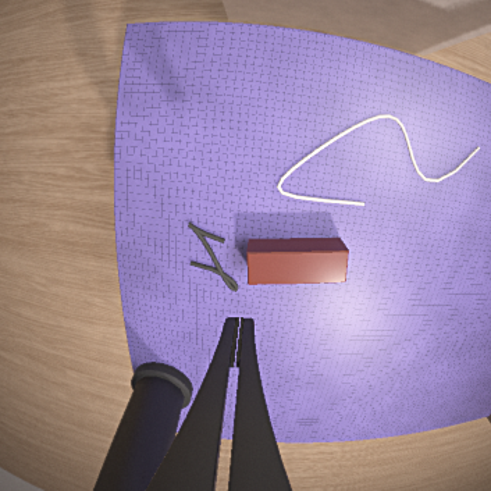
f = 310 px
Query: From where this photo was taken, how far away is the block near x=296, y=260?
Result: The distance from the camera to the block near x=296, y=260 is 11.2 inches.
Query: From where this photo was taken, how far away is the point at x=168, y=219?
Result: The distance from the camera to the point at x=168, y=219 is 12.2 inches.
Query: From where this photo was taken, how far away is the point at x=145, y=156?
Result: The distance from the camera to the point at x=145, y=156 is 11.4 inches.
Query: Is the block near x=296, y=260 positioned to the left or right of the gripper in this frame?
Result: Compared with the jaws, the block near x=296, y=260 is off to the right.
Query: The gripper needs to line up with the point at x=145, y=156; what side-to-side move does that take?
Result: Measured left/right from the fingertips, the point at x=145, y=156 sits 4.3 inches left.
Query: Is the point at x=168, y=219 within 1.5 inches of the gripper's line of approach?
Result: no
